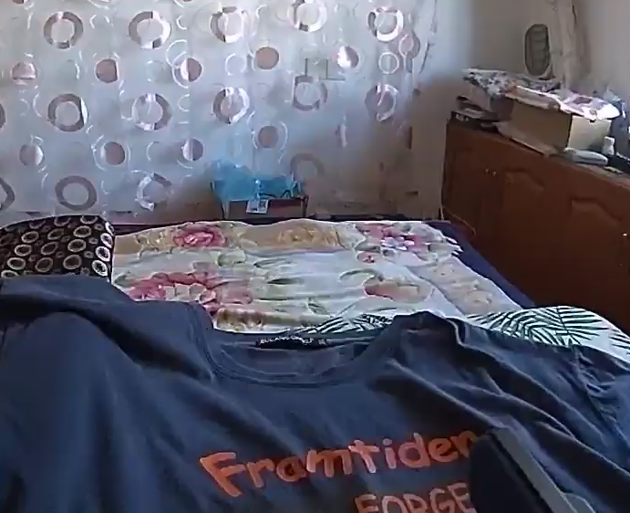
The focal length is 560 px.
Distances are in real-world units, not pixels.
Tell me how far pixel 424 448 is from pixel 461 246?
1287 mm

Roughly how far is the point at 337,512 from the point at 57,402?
0.556 ft

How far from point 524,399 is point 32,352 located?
0.367 meters

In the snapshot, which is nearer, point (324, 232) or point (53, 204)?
point (324, 232)

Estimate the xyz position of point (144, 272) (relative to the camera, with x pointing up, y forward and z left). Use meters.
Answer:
(-0.036, 1.251, 0.389)

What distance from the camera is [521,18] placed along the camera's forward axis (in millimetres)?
2330

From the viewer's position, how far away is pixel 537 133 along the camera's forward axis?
188.2cm

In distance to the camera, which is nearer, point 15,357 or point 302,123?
point 15,357

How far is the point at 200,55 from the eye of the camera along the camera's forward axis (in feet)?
6.557

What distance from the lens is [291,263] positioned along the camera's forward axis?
4.509 feet

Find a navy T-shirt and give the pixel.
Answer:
(106, 488)

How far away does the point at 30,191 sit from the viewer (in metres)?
1.957

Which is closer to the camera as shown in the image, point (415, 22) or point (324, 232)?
point (324, 232)

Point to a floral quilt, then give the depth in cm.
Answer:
[289, 268], 134.7 cm

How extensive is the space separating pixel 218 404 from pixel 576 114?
5.741 ft

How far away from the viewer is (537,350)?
0.491 m

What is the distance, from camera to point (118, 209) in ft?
6.860

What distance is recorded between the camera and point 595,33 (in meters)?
1.953

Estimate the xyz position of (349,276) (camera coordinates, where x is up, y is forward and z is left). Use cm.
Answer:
(-4.6, 133.5, -8.2)
